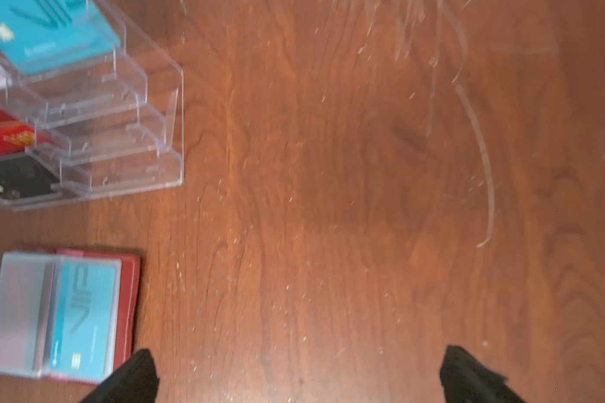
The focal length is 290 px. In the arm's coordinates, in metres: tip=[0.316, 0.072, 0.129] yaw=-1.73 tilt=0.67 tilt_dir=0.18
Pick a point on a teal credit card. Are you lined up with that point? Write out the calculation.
Teal credit card: pixel (21, 1)
Going straight down, the gripper lands at: (338, 298)
Gap right in the image ≈ -0.187 m
Gap up in the image ≈ 0.183 m
Image right, in the arm's axes = (cos(yaw), sin(yaw)) = (cos(-1.73), sin(-1.73)) = (-0.159, -0.987)
Image up, in the arm's axes = (-sin(yaw), cos(yaw)) = (0.987, -0.159)
Move = gap right · image right + gap up · image up = -0.187 · (-0.159, -0.987) + 0.183 · (0.987, -0.159) = (0.210, 0.155) m
Target = tip + move = (0.316, 0.072) + (0.210, 0.155) = (0.526, 0.227) m
Distance to move = √(0.210² + 0.155²) = 0.261 m
Lined up (within 0.02 m)? 0.261 ≥ 0.02, so no
